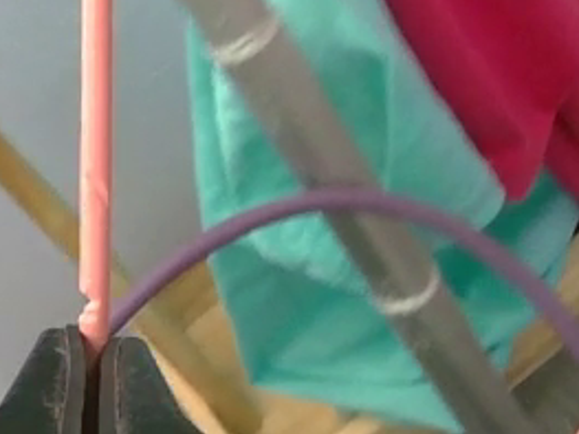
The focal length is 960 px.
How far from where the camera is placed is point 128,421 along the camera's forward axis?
0.328ft

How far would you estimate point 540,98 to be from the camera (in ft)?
1.451

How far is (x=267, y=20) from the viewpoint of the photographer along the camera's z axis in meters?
0.263

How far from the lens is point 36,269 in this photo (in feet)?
2.348

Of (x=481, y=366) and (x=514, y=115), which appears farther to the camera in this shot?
(x=514, y=115)

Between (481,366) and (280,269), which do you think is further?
(280,269)

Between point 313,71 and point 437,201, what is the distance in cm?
8.4

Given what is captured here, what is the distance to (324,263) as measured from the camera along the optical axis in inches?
15.63

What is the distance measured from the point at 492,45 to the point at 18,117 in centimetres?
35.8

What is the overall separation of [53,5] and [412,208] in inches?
15.83

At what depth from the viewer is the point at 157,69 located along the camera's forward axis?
2.247 ft

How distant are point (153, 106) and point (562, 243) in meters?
0.298

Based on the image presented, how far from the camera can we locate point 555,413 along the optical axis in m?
0.572

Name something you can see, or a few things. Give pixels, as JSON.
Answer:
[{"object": "thin pink hanger", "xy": [95, 31]}]

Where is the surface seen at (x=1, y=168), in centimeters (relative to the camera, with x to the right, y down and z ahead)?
(-14.6, -2.5, 46.7)

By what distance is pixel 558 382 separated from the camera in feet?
1.913

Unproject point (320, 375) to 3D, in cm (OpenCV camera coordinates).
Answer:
(1.5, 8.8, 53.7)
